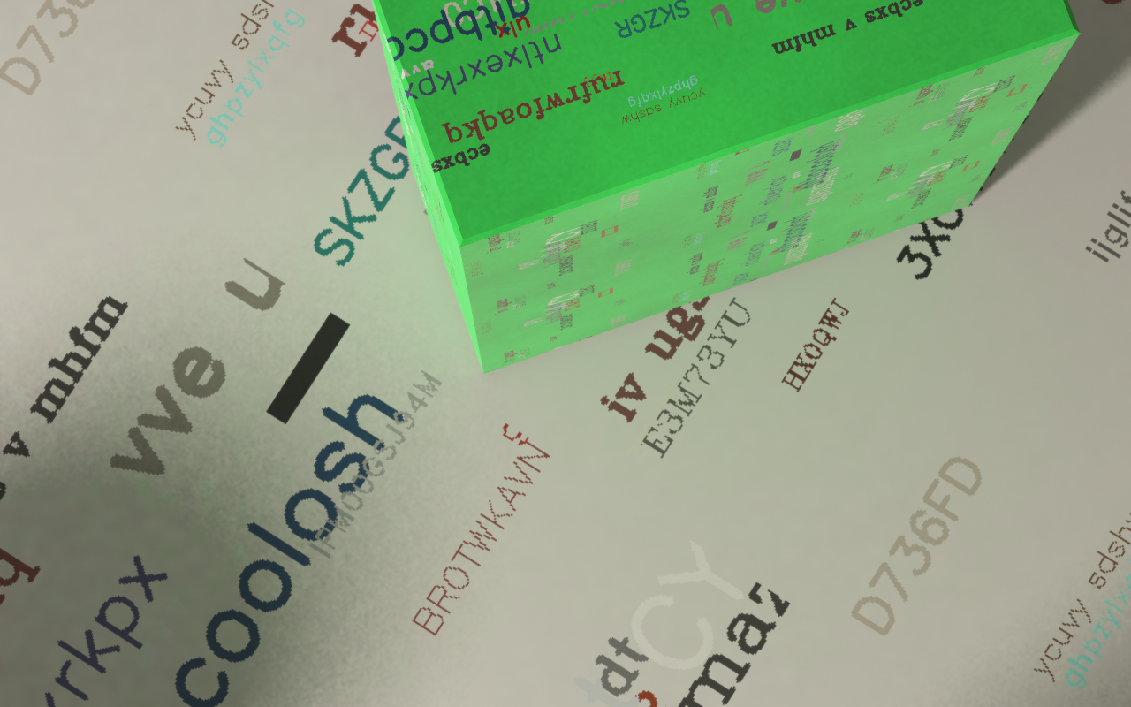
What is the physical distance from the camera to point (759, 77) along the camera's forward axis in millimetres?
533

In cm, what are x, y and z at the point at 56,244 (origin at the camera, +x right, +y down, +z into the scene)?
(-9.3, -2.0, 68.3)

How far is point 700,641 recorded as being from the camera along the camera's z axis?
2.212 feet

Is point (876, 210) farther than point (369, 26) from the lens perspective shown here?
No

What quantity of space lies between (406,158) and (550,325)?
5.7 cm

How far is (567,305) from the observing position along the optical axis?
62.8 centimetres

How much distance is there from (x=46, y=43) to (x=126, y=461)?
79 mm

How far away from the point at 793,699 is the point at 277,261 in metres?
0.123

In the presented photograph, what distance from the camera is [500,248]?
544 millimetres

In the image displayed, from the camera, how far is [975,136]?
1.966 feet

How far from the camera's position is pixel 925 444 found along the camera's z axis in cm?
67.9

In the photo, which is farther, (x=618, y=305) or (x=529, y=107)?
(x=618, y=305)

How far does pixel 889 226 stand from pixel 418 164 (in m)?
0.101

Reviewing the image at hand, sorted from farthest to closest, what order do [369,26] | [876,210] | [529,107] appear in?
[369,26] → [876,210] → [529,107]

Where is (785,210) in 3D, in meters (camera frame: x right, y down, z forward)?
(0.036, -0.023, 0.608)

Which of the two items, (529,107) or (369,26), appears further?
(369,26)

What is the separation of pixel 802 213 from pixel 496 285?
6.5 cm

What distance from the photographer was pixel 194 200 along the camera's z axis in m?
0.684

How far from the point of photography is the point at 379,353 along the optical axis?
681 mm

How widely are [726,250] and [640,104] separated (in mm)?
101

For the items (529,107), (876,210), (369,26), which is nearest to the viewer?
(529,107)

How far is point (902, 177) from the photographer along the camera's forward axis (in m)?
0.616

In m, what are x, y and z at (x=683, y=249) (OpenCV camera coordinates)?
(0.019, -0.017, 0.611)
